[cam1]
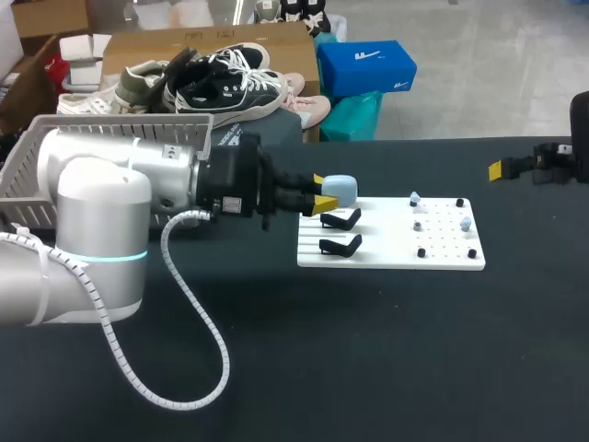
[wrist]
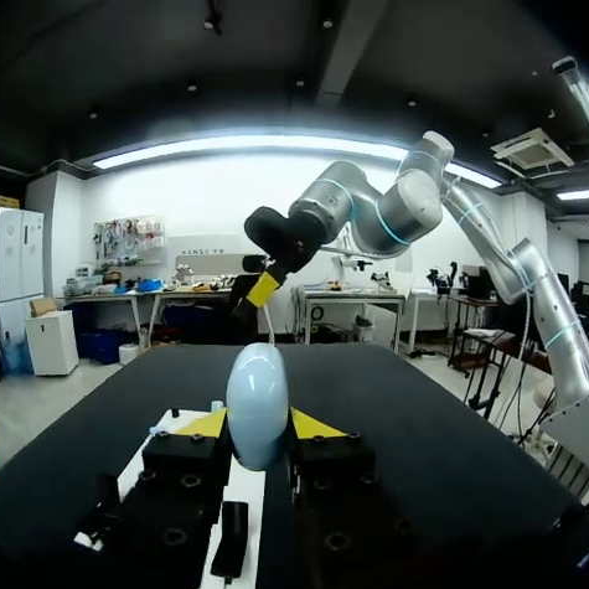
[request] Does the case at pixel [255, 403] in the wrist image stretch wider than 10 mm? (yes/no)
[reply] Yes
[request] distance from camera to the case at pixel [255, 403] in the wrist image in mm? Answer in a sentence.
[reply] The camera's distance to the case at pixel [255, 403] in the wrist image comes out to 91 mm.
